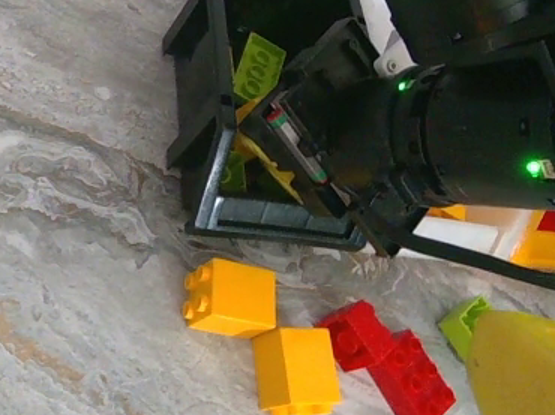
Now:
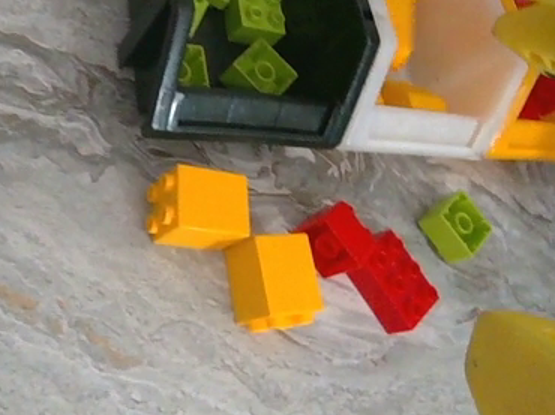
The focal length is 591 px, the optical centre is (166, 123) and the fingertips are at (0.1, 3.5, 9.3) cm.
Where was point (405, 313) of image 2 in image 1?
[422, 413]
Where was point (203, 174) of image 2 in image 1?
[235, 267]
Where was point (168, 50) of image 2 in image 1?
[212, 160]
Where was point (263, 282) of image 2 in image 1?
[286, 371]
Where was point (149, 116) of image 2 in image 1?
[192, 215]
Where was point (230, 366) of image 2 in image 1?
out of view
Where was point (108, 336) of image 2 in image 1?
[143, 411]
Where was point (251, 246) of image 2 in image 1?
[276, 337]
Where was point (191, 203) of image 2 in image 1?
[224, 294]
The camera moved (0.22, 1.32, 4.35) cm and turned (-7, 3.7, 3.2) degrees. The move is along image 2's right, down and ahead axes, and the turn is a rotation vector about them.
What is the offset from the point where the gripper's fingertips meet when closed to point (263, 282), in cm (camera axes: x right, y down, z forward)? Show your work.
In image 1: (286, 371)
Lens distortion: small, but the shift is too small to rely on once the turn is undone
Depth by eye: about 27.7 cm
Right of the camera = (x - centre x) * depth / focal length = (263 - 166) * 27.7 / 591 = 4.5 cm
Down from the camera = (y - centre y) * depth / focal length = (282 - 123) * 27.7 / 591 = 7.5 cm
From the fingertips = (right, down, depth) - fingertips = (4.5, 7.5, 27.7) - (0.1, 3.5, 9.3) = (4.4, 4.0, 18.4) cm
Between the fingers? no
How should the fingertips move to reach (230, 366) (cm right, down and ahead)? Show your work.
In image 1: out of view, so can't triangulate
Depth by eye: about 28.5 cm
Right of the camera = (x - centre x) * depth / focal length = (230 - 166) * 28.5 / 591 = 3.1 cm
Down from the camera = (y - centre y) * depth / focal length = (366 - 123) * 28.5 / 591 = 11.7 cm
From the fingertips = (right, down, depth) - fingertips = (3.1, 11.7, 28.5) - (0.1, 3.5, 9.3) = (3.0, 8.2, 19.2) cm
Between the fingers? no
